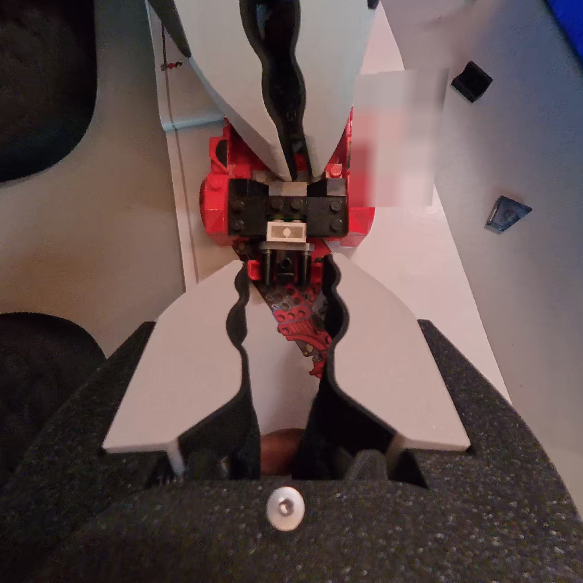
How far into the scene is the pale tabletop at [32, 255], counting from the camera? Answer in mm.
158 millimetres
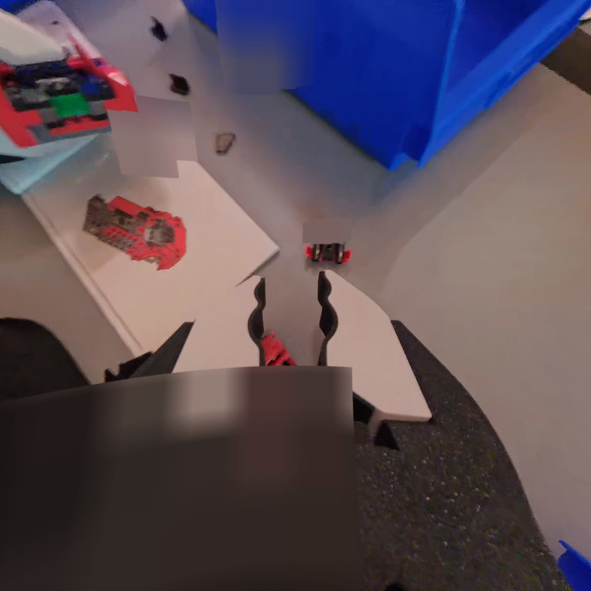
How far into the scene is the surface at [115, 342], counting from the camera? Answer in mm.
181 millimetres
